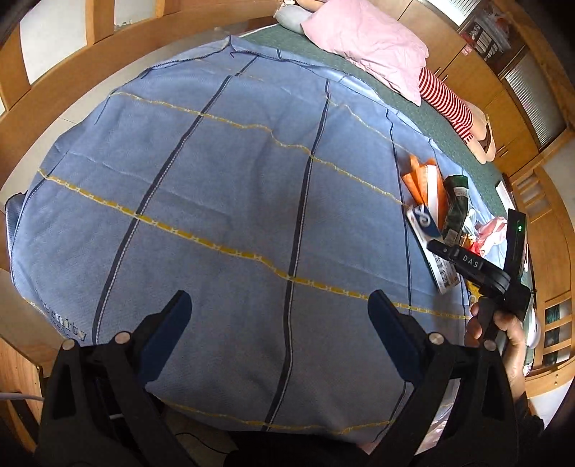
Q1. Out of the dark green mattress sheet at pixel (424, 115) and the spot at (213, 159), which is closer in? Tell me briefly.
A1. Looks like the spot at (213, 159).

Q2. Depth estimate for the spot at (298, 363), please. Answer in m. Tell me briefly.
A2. The depth is 0.168 meters.

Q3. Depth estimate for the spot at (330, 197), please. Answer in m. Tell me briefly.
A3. Somewhere near 0.253 meters.

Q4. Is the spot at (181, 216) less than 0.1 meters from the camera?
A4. No

